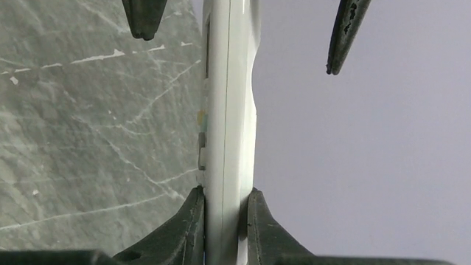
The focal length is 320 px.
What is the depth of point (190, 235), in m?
0.09
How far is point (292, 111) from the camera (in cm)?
70.1
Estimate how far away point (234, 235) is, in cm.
12.4
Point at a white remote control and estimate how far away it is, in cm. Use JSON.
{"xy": [230, 2], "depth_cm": 11.2}
